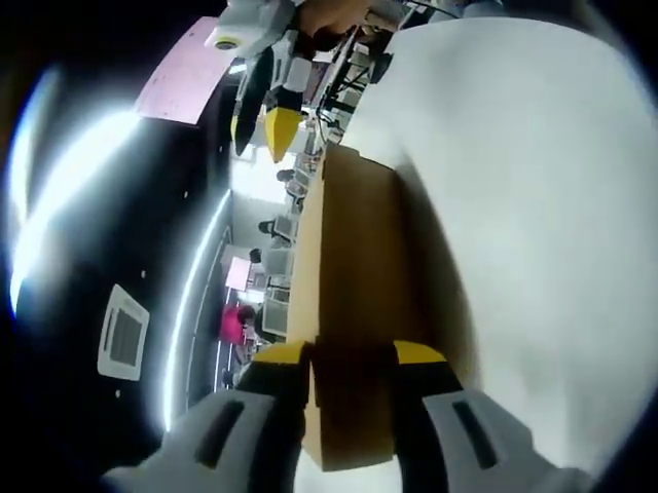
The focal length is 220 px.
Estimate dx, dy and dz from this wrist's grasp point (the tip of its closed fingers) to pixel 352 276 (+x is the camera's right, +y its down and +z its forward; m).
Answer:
(0.008, -0.032, 0.016)

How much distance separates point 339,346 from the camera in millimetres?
105

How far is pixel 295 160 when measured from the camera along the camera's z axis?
4410 mm

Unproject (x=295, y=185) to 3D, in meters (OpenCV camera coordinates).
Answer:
(-0.850, -1.100, 3.590)

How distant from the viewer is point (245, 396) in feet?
0.194

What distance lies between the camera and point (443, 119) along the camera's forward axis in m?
0.175

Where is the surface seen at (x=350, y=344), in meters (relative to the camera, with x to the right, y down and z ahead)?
(0.003, 0.051, 0.108)

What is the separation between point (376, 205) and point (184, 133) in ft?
12.219

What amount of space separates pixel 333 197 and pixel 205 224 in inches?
181.97

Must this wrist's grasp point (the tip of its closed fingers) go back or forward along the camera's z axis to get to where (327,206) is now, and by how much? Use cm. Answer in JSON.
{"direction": "forward", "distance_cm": 4.3}

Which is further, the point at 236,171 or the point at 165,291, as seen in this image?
the point at 236,171

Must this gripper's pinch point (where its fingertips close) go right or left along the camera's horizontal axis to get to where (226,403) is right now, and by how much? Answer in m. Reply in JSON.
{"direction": "left", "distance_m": 0.039}

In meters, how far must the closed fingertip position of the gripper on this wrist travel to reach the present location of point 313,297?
0.027

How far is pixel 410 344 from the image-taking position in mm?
98

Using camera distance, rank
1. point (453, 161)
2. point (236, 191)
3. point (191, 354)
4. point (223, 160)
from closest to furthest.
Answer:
point (453, 161)
point (191, 354)
point (223, 160)
point (236, 191)

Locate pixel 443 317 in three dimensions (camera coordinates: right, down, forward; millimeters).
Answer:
(73, 51, 142)

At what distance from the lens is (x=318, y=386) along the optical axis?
0.088 m

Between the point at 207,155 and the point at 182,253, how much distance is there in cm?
189.8

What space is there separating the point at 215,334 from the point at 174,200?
3500 millimetres

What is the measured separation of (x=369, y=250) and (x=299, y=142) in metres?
4.873

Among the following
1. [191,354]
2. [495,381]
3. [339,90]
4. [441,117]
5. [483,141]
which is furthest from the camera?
[191,354]

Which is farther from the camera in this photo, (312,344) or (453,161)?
(453,161)

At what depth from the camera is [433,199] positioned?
7.14 inches

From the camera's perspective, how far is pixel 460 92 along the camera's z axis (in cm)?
14.9

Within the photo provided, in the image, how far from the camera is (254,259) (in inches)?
116.66

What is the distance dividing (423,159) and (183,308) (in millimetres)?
4299

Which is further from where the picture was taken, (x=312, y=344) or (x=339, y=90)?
(x=339, y=90)
